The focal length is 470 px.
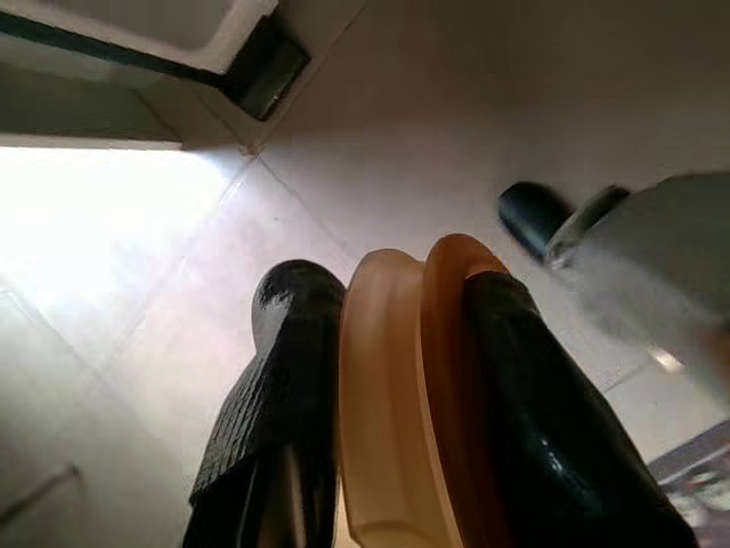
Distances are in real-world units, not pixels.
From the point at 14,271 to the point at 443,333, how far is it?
1.138m

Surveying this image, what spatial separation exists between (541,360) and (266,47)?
0.658 metres

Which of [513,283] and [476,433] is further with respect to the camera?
[513,283]

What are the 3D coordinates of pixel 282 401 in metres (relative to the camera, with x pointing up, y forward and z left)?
(-0.017, 0.061, 0.012)

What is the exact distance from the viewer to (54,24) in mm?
402

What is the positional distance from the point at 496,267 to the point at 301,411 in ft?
0.222

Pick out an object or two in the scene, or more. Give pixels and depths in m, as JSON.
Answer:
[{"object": "round cream-and-orange lid-like disc", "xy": [411, 400], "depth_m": 0.070}]

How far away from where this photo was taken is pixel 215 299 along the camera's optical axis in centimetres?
77.8

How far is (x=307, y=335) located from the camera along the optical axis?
0.236 feet

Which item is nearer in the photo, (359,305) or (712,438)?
(359,305)

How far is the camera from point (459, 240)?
0.105 metres

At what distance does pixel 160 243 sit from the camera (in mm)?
790

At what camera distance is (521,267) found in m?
0.624

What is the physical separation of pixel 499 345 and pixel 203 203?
0.744 m

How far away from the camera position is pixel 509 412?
6.2cm

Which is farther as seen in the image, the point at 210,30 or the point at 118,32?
the point at 210,30

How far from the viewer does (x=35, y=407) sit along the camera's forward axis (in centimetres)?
102.4

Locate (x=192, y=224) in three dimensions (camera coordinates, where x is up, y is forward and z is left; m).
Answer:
(0.082, 0.760, 0.295)
